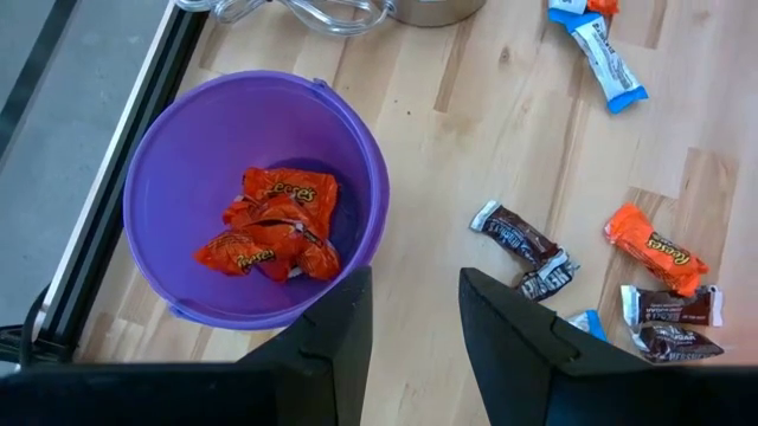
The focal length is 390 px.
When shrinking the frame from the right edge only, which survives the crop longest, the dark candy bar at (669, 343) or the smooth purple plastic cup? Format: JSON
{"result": "the smooth purple plastic cup"}
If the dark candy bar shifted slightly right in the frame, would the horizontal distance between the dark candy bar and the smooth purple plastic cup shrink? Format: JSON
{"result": "no"}
